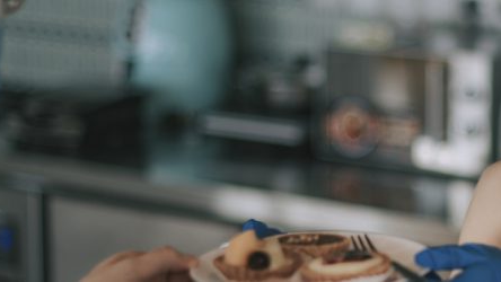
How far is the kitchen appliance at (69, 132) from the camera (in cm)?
409.8
